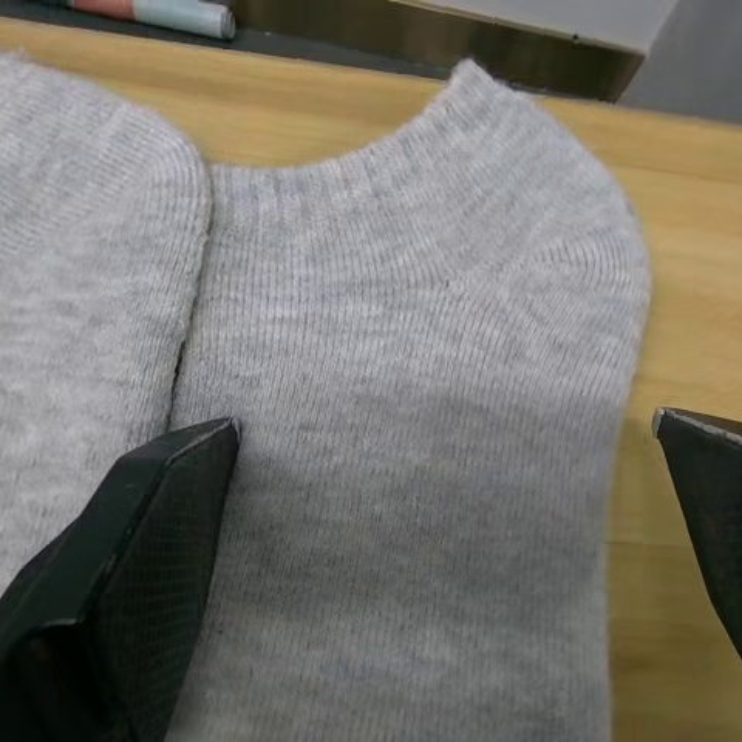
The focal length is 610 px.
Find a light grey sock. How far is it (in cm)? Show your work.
Location: (421, 309)
Opposite edges: (175, 401), (623, 404)
Apparent span = √((623 - 175)² + (404 - 401)²) = 448 px
Real span ≈ 7.4 cm
Depth = focal length × real span / apparent span = 610 × 7.4 / 448 = 10.1 cm
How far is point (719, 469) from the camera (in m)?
0.084
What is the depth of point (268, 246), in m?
0.110
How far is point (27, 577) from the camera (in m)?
0.061
